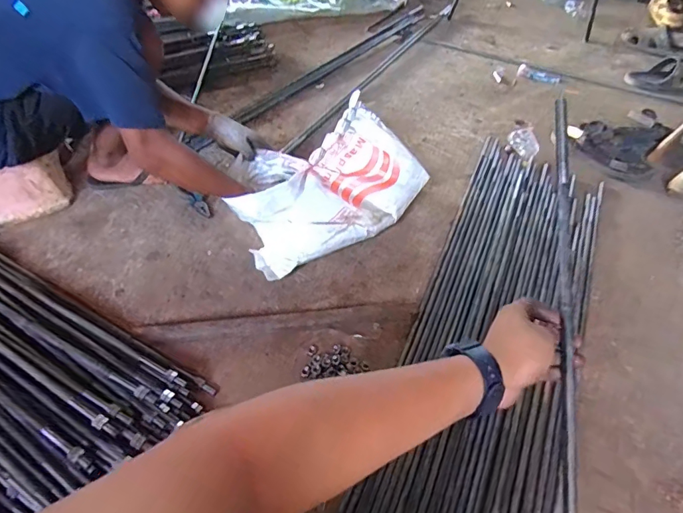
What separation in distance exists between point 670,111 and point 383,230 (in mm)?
1150

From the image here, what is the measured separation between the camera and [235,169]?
3.453 ft

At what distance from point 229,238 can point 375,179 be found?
381 mm

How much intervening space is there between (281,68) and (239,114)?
0.951ft

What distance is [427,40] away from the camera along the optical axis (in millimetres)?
1730

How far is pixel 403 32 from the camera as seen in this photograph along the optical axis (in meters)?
1.755

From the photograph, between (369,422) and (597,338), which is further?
(597,338)

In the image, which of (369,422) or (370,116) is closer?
(369,422)

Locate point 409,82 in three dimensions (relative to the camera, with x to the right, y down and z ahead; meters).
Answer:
(0.235, -0.603, 1.525)

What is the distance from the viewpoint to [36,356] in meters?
0.773

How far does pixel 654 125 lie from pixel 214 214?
51.12 inches

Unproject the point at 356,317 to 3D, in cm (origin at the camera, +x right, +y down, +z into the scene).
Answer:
(3.2, 12.7, 91.9)

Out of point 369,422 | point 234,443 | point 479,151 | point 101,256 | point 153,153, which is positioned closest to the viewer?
point 234,443

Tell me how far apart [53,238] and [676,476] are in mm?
1356

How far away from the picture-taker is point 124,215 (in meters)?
1.096

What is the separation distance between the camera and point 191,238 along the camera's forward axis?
1.064m

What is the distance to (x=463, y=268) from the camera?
1.022 metres

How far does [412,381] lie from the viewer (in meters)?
0.325

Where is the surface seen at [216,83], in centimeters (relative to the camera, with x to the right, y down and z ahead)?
(-39.1, -54.0, 137.6)

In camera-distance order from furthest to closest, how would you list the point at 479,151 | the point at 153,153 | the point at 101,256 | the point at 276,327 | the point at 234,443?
the point at 479,151
the point at 101,256
the point at 276,327
the point at 153,153
the point at 234,443

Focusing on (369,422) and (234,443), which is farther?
(369,422)

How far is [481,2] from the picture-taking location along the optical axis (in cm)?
191.7

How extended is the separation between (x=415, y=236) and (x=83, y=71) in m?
0.780
